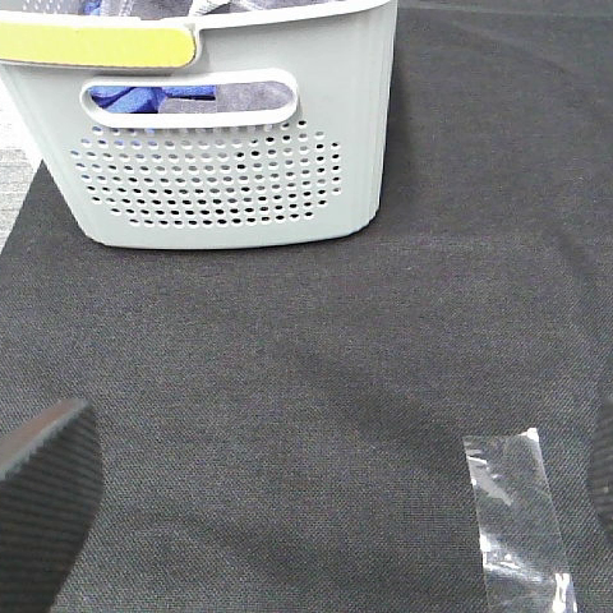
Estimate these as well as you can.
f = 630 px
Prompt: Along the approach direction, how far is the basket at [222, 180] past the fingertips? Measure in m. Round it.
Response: Roughly 0.31 m ahead of the tips.

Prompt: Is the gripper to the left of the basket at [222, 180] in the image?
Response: no

